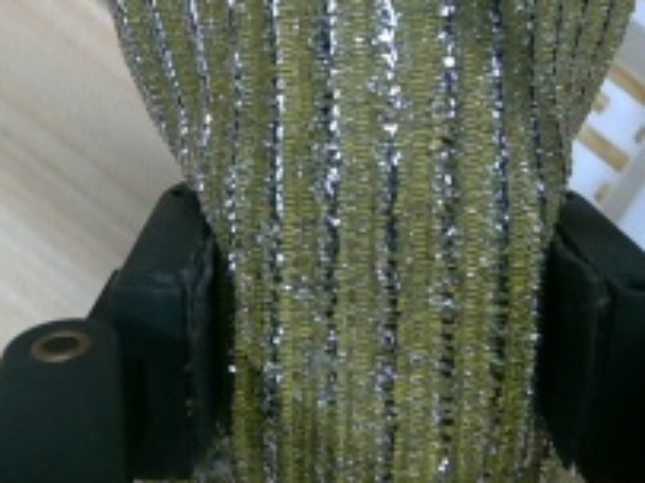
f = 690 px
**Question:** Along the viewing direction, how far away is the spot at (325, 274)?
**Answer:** Roughly 0.077 metres.

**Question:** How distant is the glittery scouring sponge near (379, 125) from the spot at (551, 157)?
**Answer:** Roughly 0.021 metres.

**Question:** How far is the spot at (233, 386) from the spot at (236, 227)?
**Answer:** Roughly 0.019 metres.

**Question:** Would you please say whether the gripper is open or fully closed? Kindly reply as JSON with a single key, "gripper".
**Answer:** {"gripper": "open"}

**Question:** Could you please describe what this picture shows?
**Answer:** A glittery, ribbed olive-green item with silvery and dark stripes sits between two black gripper jaws, with a pale wood-like surface behind it.

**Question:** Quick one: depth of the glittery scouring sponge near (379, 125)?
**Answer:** Roughly 0.072 metres.

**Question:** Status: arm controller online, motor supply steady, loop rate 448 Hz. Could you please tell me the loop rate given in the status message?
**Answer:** The loop rate is 448 Hz.

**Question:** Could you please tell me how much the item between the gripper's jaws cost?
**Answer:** Sorry, the photo can't show that.

